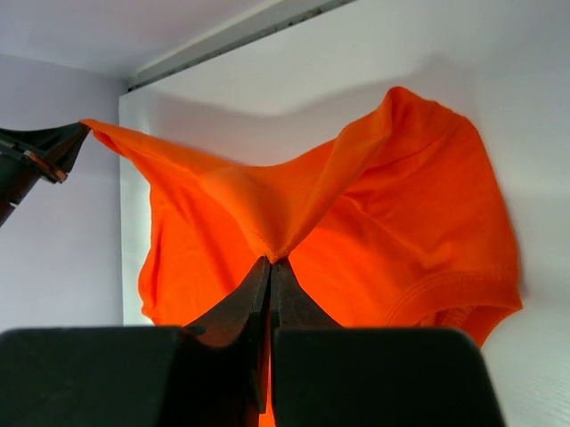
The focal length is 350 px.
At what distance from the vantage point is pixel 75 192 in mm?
748

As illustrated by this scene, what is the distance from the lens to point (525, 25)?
0.654ft

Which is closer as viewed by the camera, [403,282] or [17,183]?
[403,282]

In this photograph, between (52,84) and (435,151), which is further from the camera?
(52,84)

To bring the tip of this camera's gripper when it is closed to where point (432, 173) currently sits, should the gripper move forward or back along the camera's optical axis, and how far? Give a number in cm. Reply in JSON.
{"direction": "forward", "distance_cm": 9.3}

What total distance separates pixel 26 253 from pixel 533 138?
2.795 ft

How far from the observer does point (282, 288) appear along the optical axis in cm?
10.4

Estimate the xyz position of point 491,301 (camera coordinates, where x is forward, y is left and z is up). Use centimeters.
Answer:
(20.9, -12.2, -5.1)

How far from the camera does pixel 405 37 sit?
0.840 feet

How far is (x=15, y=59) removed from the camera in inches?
25.63

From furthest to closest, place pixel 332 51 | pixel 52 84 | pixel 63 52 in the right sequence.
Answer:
1. pixel 52 84
2. pixel 63 52
3. pixel 332 51

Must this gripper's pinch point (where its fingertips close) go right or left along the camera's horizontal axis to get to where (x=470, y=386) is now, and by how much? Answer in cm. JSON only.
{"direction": "right", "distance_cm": 2.1}

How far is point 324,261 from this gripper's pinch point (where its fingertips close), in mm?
179

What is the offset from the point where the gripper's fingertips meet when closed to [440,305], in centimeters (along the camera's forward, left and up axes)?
(8.4, -10.8, -4.0)

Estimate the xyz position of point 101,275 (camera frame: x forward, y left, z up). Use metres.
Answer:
(0.808, 0.429, -0.137)

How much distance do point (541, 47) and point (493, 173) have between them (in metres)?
0.073

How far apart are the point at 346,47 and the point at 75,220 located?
70.2 centimetres

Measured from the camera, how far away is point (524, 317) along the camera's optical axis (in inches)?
8.08

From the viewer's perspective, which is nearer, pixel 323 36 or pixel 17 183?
pixel 323 36

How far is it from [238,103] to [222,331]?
38.5 cm

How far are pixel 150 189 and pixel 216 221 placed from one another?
250 mm

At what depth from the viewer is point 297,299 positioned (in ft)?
0.313

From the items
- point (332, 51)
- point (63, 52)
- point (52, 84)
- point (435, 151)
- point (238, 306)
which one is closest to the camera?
point (238, 306)

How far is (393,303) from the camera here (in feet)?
0.881

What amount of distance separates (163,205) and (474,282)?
19.64 inches

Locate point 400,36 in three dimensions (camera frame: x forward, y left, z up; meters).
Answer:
(0.259, -0.084, 0.134)

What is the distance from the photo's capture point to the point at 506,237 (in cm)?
20.7
